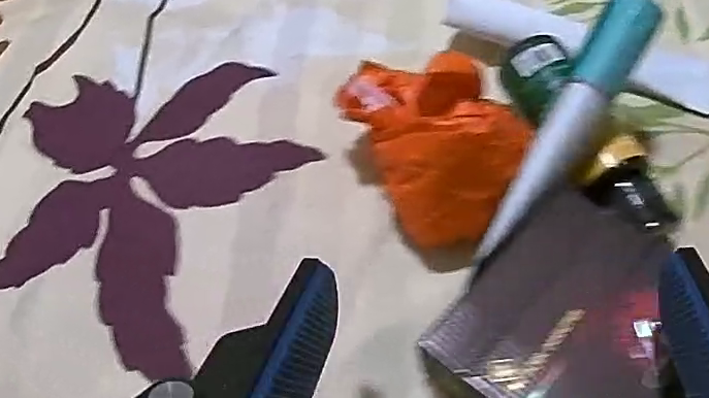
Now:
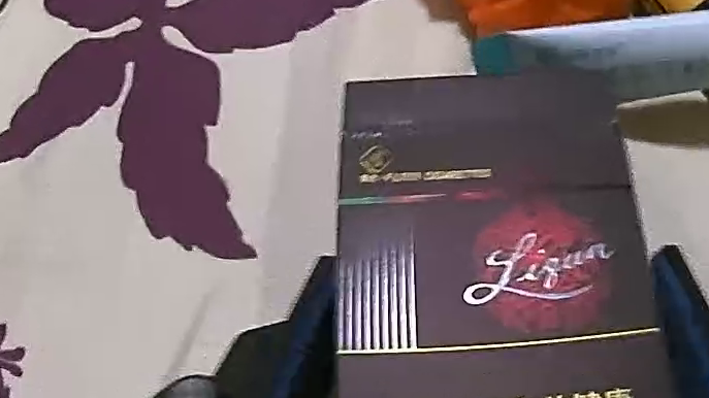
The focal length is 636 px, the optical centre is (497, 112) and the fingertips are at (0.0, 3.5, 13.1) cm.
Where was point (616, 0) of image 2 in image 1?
[509, 180]
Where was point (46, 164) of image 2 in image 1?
[36, 297]
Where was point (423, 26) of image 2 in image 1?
[352, 190]
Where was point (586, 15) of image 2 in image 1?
[479, 197]
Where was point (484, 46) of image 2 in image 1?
[393, 223]
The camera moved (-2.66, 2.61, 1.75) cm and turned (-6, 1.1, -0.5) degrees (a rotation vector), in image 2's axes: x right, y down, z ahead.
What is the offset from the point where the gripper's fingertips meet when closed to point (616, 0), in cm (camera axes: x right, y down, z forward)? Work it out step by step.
Match in image 1: (509, 180)
Lens distortion: small
Corrected for the turn = (509, 180) rotated by (6, -1.1, 0.5) degrees = (496, 113)
Parallax in x = 496 - 616 = -120 px
Pixels from centre = 496 - 497 = -1 px
Depth = (focal length · move right - pixels from centre · move ahead) / parallax = (636 · (-2.66) - (-1) · 1.75) / (-120) = (-1691.76 - (-1.75)) / (-120) = -1690.01 / (-120) = 14.1 cm
Right of the camera = (x - centre x) · depth / focal length = (616 - 497) · 14.1 / 636 = 2.6 cm
Down from the camera = (y - centre y) · depth / focal length = (0 - 112) · 14.1 / 636 = -2.5 cm
Offset = (right, down, depth) - fingertips = (2.6, -2.5, 14.1) - (0.0, 3.5, 13.1) = (2.6, -6.0, 1.0) cm
Between the fingers? no
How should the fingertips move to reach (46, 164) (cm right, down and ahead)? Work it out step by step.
Match in image 1: (36, 297)
Lens distortion: too large to triangulate
Depth ≈ 13.9 cm
Right of the camera ≈ -12.1 cm
Down from the camera ≈ 1.4 cm
Offset = (right, down, depth) - fingertips = (-12.1, 1.4, 13.9) - (0.0, 3.5, 13.1) = (-12.1, -2.1, 0.8) cm
Between the fingers? no
